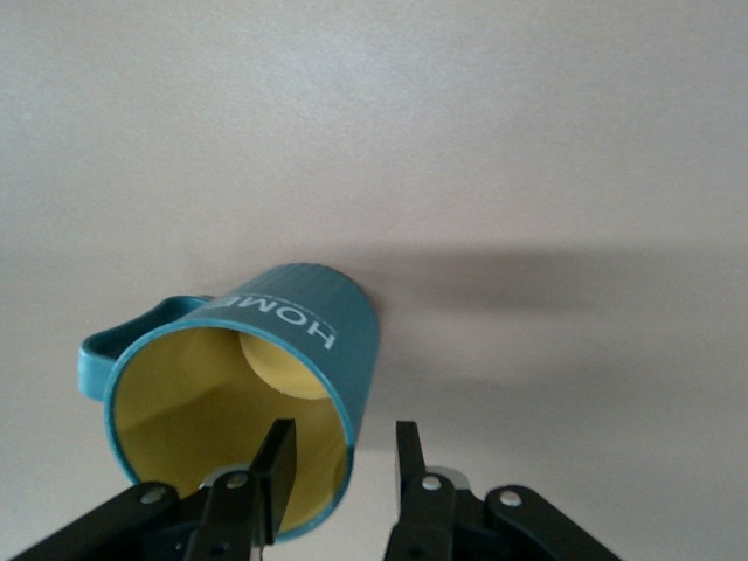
1. How far would the fingers have to move in a straight line to touch the cup @ (x=193, y=379)?
roughly 78 millimetres
2. Quick check: fingertips to the handle @ (x=99, y=351), along the approach axis, how far?
roughly 30 millimetres
3. From the jaws, how far left or right is the handle @ (x=99, y=351)?
left: 106 millimetres
4. Up or down, going by the wrist camera, to point the end effector at the handle @ (x=99, y=351)?
up
